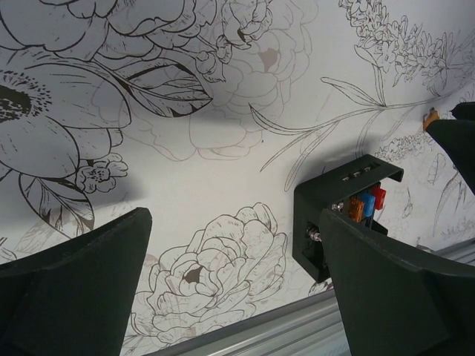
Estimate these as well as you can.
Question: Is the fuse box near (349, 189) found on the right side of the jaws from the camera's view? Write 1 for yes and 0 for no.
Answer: 1

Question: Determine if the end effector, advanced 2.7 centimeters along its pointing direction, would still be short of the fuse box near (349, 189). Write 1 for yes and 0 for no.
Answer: 1

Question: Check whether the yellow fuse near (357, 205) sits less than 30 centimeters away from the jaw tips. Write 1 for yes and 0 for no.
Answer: 1

